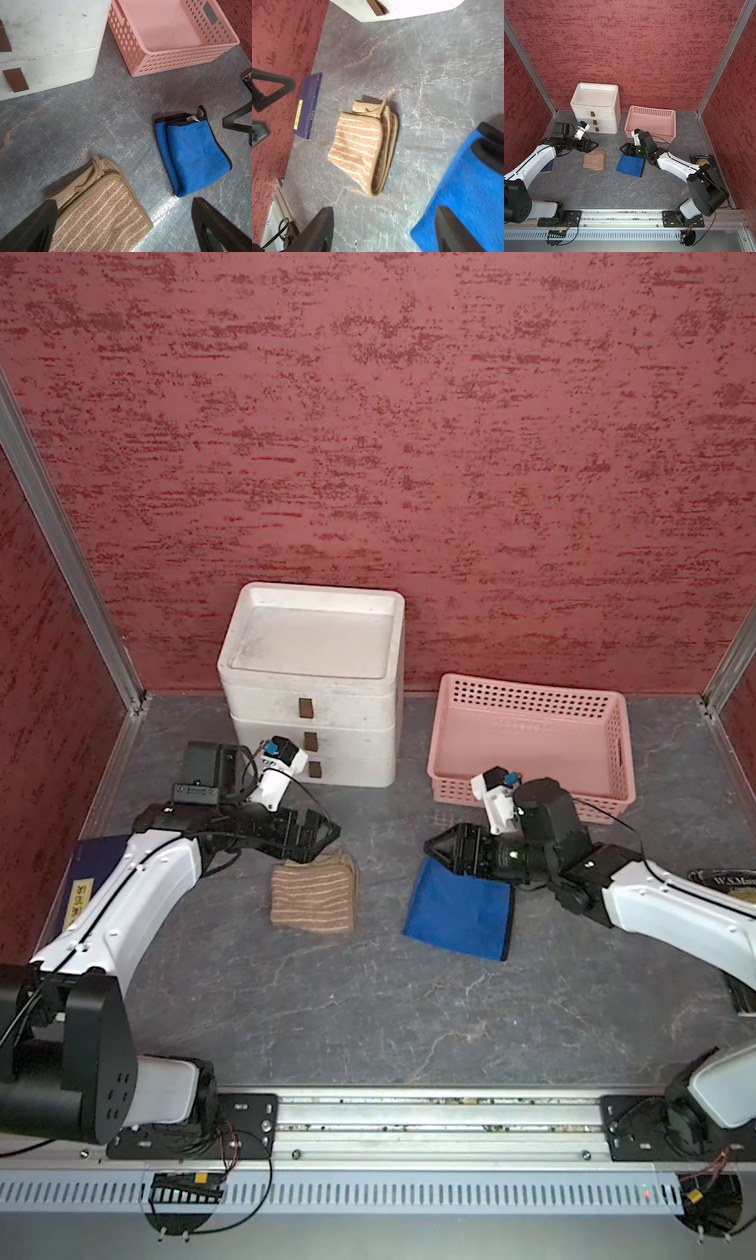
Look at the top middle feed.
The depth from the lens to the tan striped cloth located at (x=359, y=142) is 0.312 meters.
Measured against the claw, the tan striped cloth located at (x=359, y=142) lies left.
